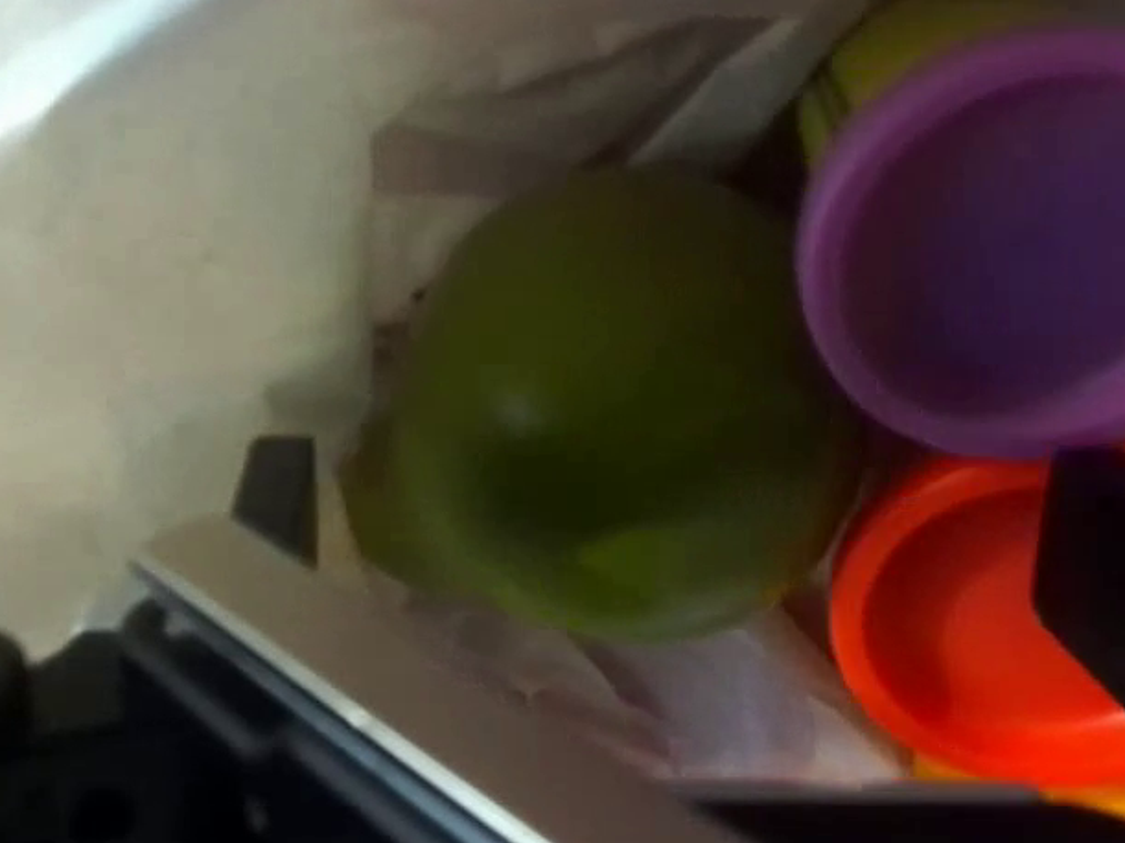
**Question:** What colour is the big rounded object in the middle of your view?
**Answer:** The big rounded object in the middle is green.

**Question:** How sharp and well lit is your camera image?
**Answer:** Blurry and rather dim

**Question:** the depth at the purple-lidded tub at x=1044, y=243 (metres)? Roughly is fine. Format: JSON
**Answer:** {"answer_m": 0.14}

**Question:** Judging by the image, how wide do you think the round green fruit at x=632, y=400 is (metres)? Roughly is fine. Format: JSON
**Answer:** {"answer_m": 0.06}

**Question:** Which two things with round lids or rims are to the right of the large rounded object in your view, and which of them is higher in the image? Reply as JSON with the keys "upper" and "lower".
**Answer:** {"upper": "purple round lid", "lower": "orange-red round lid"}

